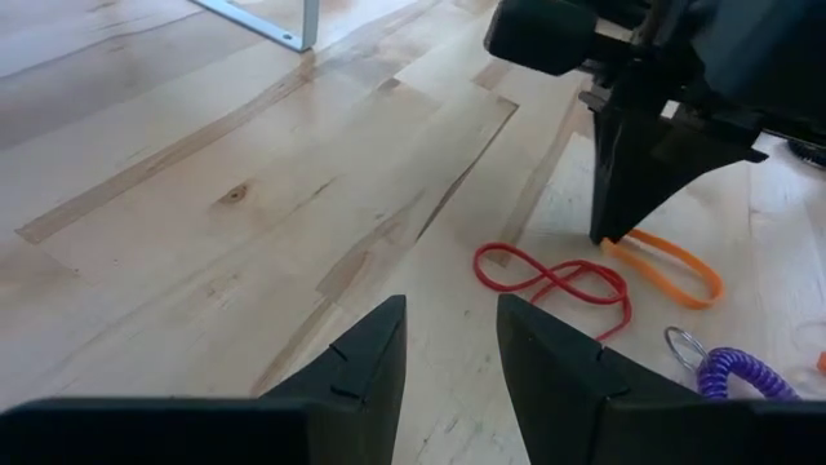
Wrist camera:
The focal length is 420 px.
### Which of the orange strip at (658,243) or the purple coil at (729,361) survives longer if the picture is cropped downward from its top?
the purple coil

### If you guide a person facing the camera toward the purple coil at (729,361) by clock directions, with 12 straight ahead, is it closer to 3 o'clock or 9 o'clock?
9 o'clock

